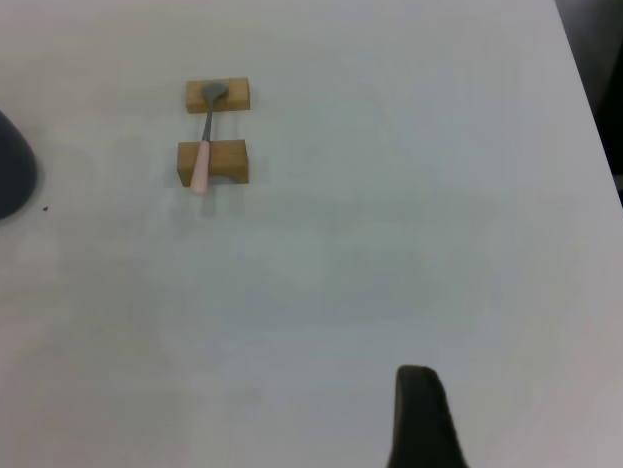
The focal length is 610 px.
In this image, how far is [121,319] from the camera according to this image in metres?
0.496

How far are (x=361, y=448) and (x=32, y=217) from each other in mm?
348

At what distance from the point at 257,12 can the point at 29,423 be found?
471mm

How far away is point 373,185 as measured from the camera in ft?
1.842

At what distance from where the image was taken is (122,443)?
445mm

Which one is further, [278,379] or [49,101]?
[49,101]

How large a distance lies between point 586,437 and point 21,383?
42.5 centimetres

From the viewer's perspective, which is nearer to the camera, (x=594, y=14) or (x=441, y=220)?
(x=441, y=220)

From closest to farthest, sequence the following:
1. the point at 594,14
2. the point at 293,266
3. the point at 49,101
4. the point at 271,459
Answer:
1. the point at 271,459
2. the point at 293,266
3. the point at 49,101
4. the point at 594,14

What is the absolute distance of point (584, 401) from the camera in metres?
0.461

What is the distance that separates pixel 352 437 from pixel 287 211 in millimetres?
204

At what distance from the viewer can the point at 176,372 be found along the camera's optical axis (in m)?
0.472

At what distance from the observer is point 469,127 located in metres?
0.595

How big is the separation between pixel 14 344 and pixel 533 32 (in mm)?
589

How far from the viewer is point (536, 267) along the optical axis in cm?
51.9

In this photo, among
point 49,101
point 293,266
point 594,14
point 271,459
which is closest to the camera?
point 271,459

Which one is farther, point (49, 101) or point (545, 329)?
point (49, 101)

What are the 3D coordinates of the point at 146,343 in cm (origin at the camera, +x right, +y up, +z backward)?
(-13.2, -8.8, -48.5)

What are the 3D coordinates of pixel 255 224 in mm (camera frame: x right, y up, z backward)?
(-50, 8, -541)

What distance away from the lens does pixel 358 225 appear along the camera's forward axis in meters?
0.540

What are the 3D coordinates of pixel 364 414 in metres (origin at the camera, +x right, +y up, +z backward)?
(0.040, -0.135, -0.455)

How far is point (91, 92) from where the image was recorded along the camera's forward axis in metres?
0.618

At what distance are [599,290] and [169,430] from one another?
0.360m
